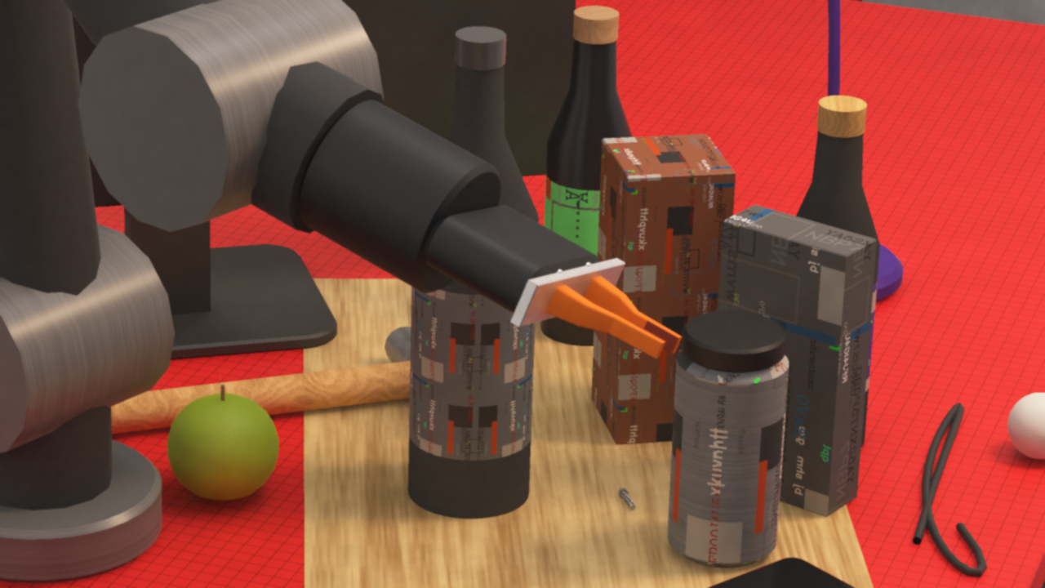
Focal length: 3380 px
**Taking 3 meters as the threshold, is the bolt seen at (626, 498) beyond it from the camera? (yes/no)**
no

**is the spot at (520, 148) nearer to camera compared to the spot at (429, 298)
(yes/no)**
no

**Could you tell me how far apart the spot at (298, 425) and the box seen at (663, 269) really are in metres?**
~0.26 meters

**So how far away from us is the spot at (573, 144) in this picture in metres?**
~2.27 meters

**What depth would a depth sensor at the camera report for the box seen at (663, 269) in metres?**
~2.14 meters

